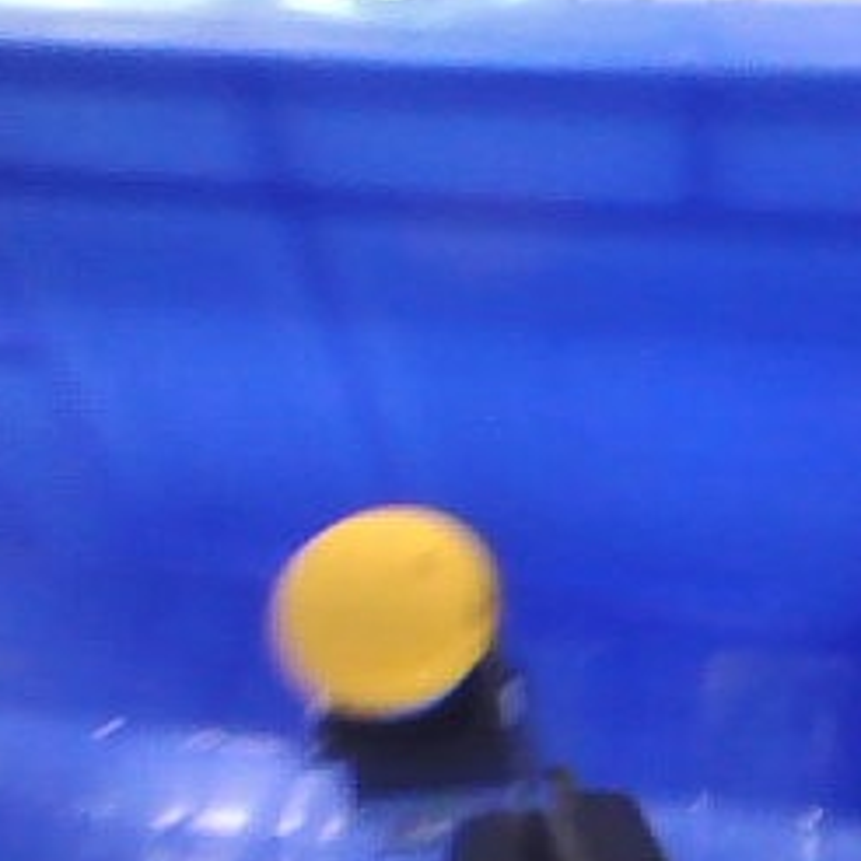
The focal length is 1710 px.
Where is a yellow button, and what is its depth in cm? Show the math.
Location: (383, 603)
Endpoints: (271, 610), (498, 610)
Apparent size = 498 - 271 = 227 px
Physical size ≈ 3.8 cm
Depth = focal length * physical size / apparent size = 1710 * 3.8 / 227 = 28.6 cm
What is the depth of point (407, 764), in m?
0.311
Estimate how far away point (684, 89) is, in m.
0.239
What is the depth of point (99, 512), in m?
0.364
